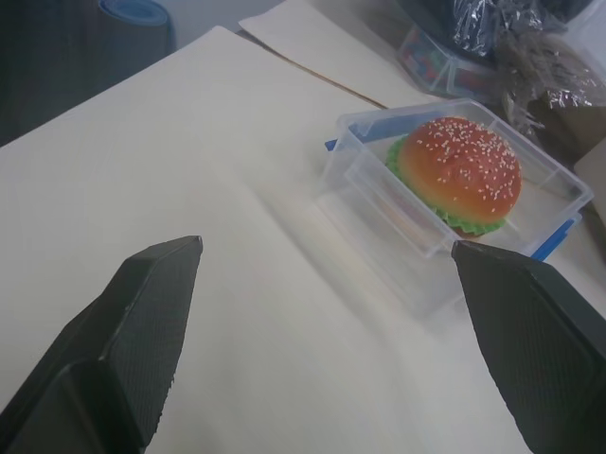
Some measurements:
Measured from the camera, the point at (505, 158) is 0.256 meters away.
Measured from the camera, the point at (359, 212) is 0.262 meters away.
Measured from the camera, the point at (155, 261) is 0.074 meters away.
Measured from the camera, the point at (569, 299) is 0.066 meters away.
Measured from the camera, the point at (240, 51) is 0.365 meters away.
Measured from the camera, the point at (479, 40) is 0.451 meters away.
